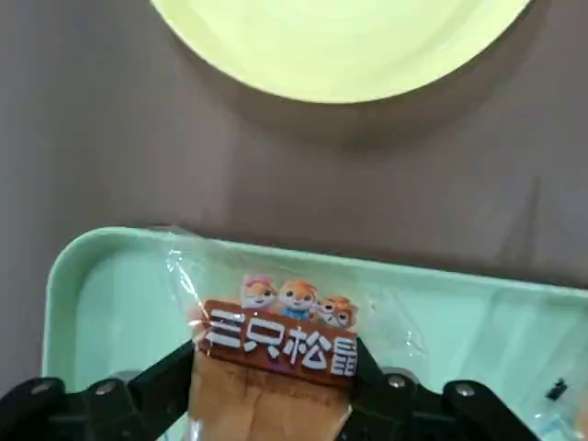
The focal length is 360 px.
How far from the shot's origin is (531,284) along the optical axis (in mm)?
163

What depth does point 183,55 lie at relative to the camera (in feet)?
0.55

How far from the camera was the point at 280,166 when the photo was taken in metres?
0.17

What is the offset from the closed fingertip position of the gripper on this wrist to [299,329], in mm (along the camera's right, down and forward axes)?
(10, -13, -26)

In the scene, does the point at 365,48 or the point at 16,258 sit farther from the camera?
the point at 16,258

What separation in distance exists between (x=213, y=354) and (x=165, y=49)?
0.14 m

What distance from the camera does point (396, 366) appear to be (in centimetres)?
17.4

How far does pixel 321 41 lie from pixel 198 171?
0.08 meters

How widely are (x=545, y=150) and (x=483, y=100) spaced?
0.121 ft

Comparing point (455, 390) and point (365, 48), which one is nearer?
point (455, 390)

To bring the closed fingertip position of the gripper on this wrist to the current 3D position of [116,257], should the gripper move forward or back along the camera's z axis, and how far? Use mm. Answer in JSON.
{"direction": "forward", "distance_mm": 19}

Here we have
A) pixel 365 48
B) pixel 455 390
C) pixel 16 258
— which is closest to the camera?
pixel 455 390

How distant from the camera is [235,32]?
157 millimetres

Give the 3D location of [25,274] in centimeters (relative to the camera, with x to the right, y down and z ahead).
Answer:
(-13.8, 2.5, 18.1)

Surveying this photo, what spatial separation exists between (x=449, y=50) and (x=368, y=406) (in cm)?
14.2

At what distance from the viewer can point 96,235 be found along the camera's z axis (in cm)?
16.8

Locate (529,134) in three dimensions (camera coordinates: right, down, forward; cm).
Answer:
(10.8, -4.2, 16.3)

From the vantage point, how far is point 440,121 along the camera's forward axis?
6.47 inches

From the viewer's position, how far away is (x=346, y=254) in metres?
0.17

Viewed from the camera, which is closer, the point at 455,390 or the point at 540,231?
the point at 455,390

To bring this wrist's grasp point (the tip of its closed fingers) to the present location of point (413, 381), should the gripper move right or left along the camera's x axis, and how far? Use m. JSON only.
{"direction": "right", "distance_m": 0.044}

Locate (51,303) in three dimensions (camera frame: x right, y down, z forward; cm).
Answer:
(-11.6, 3.7, 16.8)

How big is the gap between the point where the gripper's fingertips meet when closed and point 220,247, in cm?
5.0

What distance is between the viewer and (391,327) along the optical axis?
172 mm

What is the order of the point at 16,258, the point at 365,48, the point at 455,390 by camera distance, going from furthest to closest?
the point at 16,258 > the point at 365,48 > the point at 455,390

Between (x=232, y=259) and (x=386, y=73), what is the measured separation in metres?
0.11
